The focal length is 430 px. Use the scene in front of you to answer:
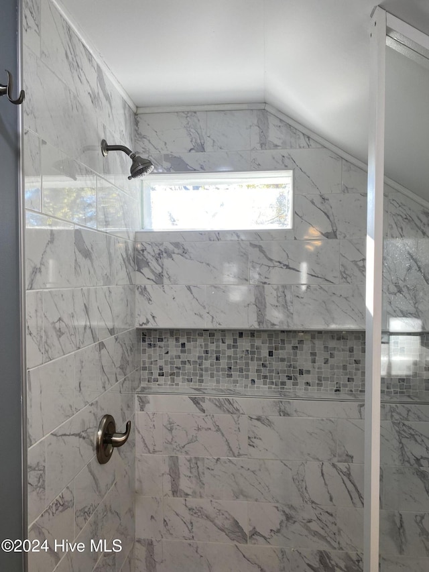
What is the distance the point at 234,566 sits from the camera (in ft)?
7.03

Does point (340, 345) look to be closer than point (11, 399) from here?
No

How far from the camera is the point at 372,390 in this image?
1134mm

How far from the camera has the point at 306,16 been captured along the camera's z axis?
128 cm

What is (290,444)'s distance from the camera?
212 centimetres

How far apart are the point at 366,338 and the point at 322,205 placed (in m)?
1.08

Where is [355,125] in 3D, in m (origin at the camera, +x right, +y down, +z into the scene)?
(0.57, -0.65, 1.74)

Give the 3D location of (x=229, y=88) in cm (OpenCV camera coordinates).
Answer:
(7, -93, 200)

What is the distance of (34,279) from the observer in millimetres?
1156

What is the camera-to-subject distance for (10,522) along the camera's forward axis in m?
1.06

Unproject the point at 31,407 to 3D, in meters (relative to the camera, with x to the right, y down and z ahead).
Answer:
(-0.49, 0.32, 1.14)

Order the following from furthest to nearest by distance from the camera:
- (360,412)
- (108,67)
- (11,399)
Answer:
(360,412) > (108,67) > (11,399)

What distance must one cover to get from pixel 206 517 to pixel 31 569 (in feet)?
3.92

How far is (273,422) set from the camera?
2.13m

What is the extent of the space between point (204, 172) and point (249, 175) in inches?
9.3

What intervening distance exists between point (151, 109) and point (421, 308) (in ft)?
5.71

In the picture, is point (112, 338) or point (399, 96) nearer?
point (399, 96)

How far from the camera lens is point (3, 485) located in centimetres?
104

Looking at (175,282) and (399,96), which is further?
(175,282)

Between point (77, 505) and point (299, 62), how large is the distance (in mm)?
1759

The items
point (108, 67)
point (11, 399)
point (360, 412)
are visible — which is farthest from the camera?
point (360, 412)

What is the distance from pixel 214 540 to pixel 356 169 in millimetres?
1999

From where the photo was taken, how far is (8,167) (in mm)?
1035
